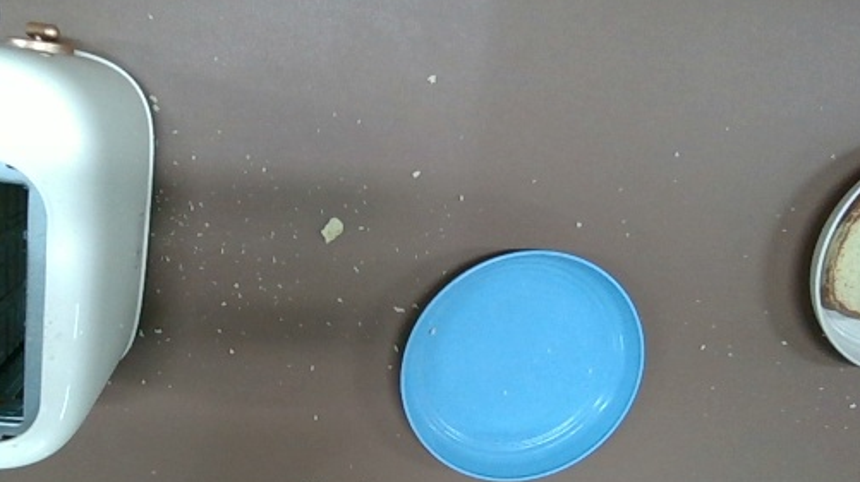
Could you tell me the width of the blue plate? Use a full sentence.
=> The blue plate measures 196 mm across.
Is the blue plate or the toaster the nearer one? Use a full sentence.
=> Checking the blue plate against the toaster, the one with less depth is the toaster.
